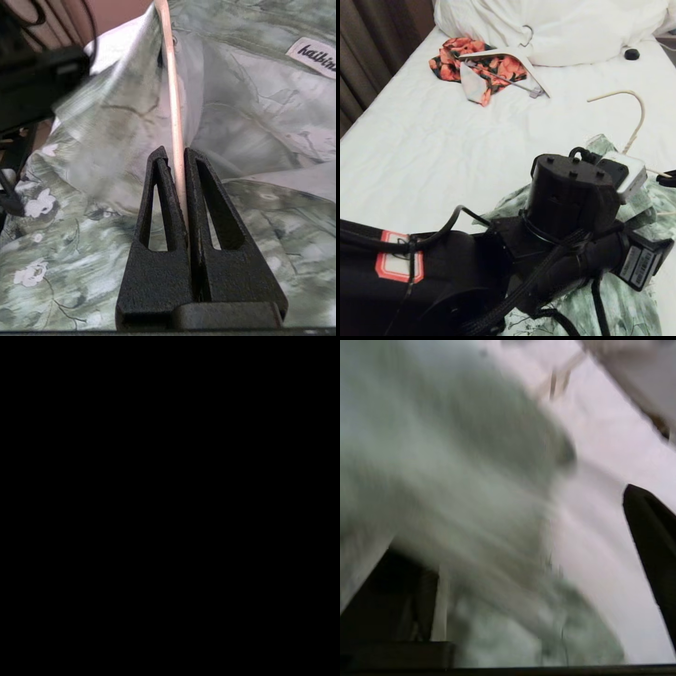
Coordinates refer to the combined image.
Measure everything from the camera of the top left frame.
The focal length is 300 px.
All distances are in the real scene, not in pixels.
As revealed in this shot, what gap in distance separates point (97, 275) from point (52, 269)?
70 mm

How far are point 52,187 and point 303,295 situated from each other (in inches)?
13.74

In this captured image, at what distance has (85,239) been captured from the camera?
353 millimetres

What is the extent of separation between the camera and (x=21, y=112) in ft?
0.701

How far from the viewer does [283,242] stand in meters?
0.251

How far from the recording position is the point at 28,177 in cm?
45.3

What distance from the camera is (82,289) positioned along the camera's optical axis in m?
0.307

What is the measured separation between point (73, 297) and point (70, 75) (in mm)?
223

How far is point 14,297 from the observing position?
12.90 inches

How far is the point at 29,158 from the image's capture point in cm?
47.6

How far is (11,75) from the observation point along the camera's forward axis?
0.193 m

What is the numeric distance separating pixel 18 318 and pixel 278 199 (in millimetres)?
293

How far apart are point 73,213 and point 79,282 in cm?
10.5

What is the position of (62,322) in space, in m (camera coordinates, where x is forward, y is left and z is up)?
(0.291, 0.105, -0.153)

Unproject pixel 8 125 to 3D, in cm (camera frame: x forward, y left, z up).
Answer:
(21.4, 11.7, 3.1)

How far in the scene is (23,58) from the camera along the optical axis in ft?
0.639

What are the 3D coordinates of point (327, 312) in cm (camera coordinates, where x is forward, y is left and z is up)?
(20.9, -11.0, -10.0)

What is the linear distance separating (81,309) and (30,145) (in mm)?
424
